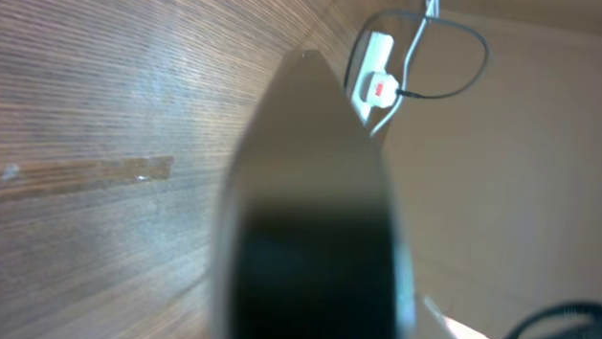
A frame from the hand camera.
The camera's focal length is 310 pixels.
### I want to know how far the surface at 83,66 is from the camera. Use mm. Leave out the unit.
142

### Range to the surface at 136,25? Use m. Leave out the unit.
0.156

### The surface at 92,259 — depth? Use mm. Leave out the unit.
183

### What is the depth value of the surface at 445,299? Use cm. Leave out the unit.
85.8

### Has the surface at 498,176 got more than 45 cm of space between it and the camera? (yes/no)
Yes.

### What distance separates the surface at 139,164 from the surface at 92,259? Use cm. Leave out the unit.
6.2

